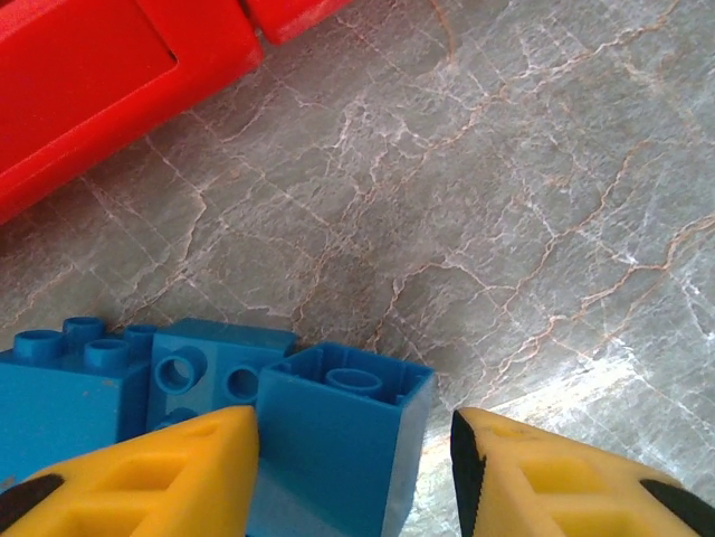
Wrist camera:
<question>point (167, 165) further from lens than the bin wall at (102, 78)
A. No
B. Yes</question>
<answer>B.</answer>
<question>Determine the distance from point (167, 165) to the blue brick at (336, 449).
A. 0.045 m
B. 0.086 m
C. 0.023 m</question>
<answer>B.</answer>
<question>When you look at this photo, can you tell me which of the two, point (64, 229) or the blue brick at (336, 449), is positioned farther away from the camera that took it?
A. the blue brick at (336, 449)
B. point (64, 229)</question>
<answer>B.</answer>
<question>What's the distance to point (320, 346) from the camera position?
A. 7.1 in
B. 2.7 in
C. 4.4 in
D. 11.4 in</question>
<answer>C.</answer>
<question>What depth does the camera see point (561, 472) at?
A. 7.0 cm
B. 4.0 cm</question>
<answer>A.</answer>
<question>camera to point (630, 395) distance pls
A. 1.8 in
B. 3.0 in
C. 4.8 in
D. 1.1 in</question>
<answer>C.</answer>
